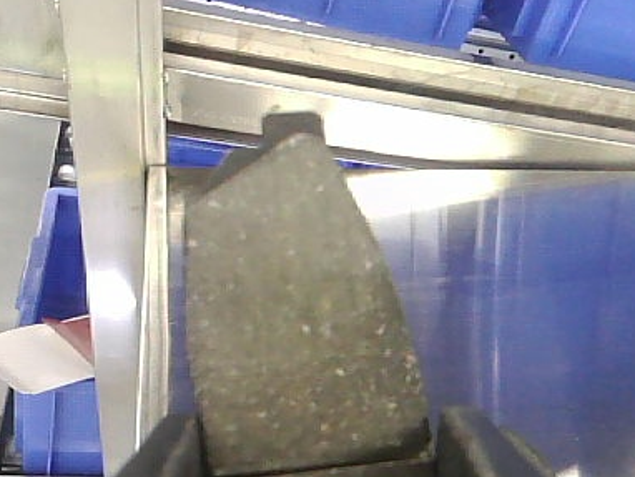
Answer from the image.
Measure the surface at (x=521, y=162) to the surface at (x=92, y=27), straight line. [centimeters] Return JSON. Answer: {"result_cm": 33.8}
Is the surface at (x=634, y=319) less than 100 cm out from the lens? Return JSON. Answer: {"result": true}
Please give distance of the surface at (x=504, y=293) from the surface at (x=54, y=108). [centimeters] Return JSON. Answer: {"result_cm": 35.8}
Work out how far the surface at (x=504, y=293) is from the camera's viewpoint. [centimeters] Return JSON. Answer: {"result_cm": 50.9}
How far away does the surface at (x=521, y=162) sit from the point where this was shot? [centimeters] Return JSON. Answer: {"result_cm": 65.6}
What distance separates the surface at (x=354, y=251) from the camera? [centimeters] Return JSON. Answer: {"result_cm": 11.6}
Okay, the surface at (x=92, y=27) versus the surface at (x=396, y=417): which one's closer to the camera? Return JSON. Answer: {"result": "surface at (x=396, y=417)"}
